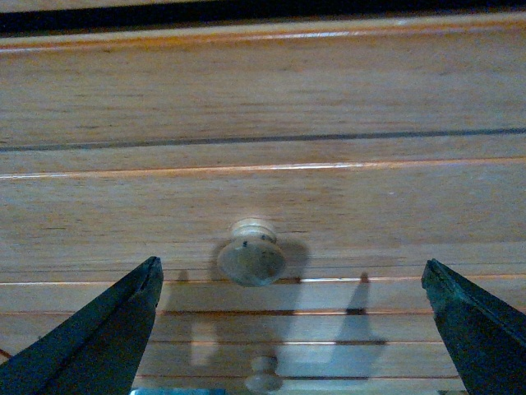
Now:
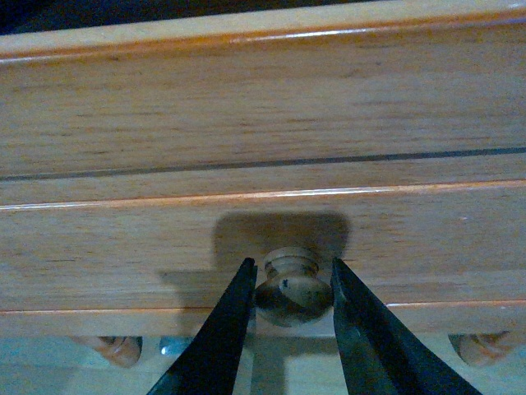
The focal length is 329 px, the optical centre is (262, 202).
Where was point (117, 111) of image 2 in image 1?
moved
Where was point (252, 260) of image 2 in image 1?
on the gripper
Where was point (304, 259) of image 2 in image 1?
moved
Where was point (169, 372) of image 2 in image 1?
on the gripper
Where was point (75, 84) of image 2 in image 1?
moved
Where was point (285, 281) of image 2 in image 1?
moved
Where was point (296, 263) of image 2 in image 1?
moved
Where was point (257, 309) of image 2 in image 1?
on the gripper
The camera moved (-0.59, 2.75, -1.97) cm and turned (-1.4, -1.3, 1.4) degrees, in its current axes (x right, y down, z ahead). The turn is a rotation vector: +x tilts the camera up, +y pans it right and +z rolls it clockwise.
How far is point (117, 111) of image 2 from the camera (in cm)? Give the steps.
In image 1: it moved, so can't triangulate
Depth by eye ≈ 6.4 cm
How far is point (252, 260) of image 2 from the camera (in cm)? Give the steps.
In image 1: it moves with the camera, so can't triangulate
Depth by eye ≈ 9.2 cm
